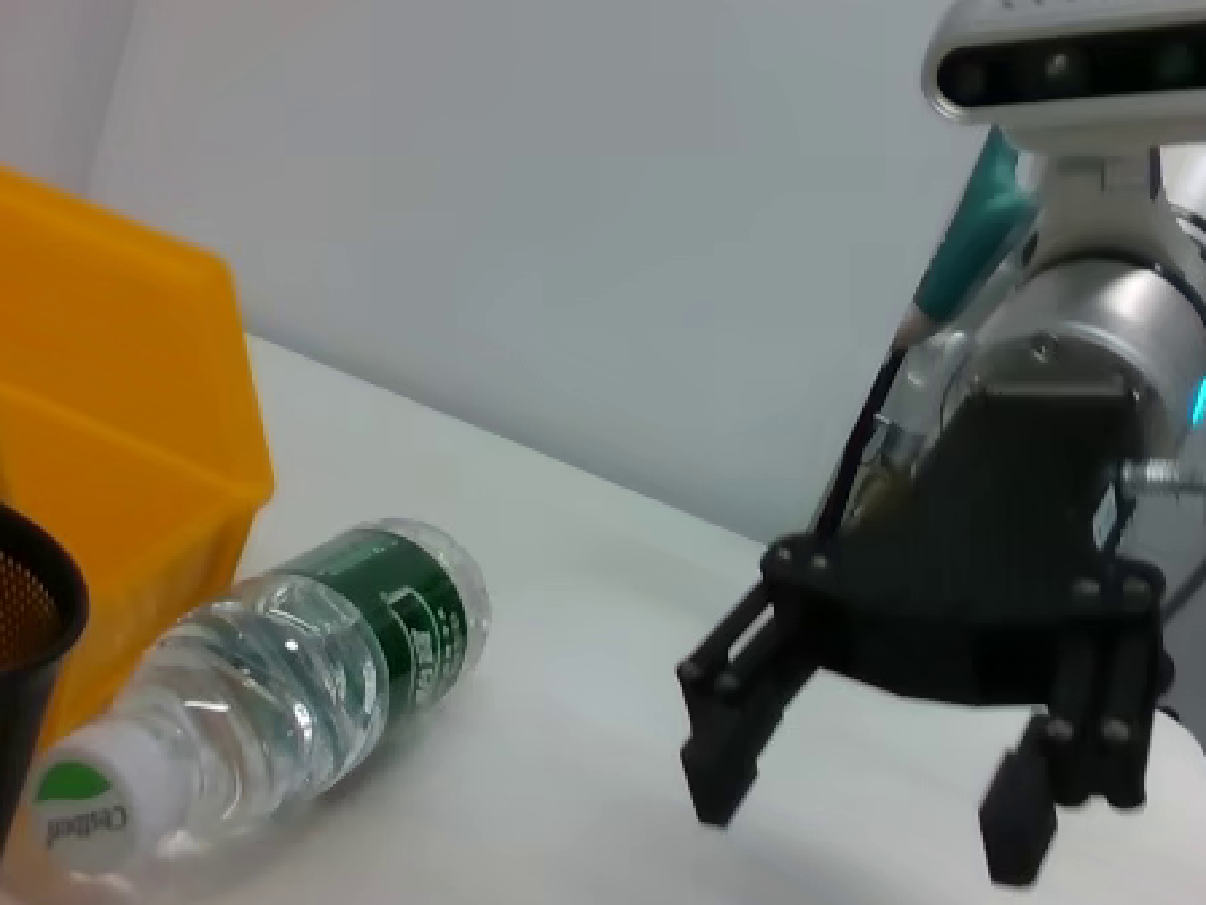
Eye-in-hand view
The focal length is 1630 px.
### 0.08 meters wide hole, the cap @ [108, 793] pass or not
Answer in JSON.
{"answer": true}

### Estimate the distance between the camera and the cap @ [108, 793]. Give it in m. Answer in JSON.
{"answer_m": 0.362}

